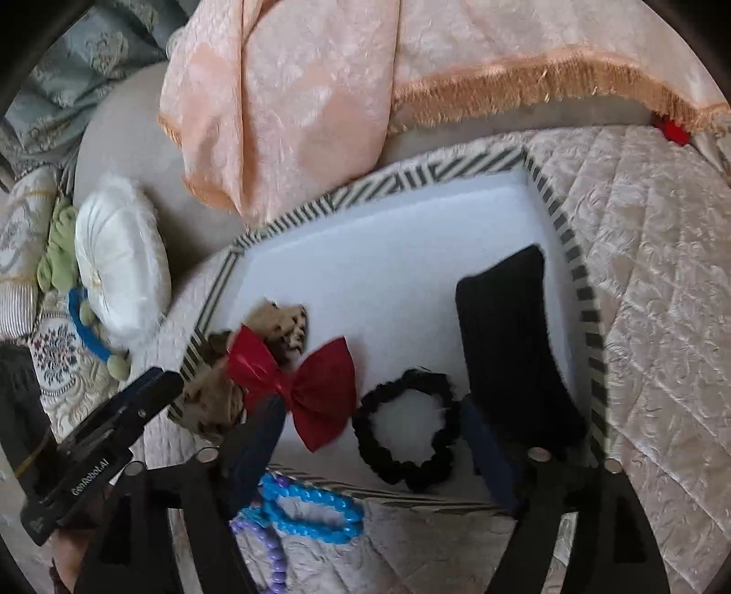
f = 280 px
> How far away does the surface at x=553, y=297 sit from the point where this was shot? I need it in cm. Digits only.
13.8
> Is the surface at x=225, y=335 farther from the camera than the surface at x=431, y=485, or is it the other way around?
surface at x=225, y=335
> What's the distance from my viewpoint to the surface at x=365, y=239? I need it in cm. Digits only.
24.3
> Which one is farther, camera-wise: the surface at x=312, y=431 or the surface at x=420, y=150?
surface at x=420, y=150
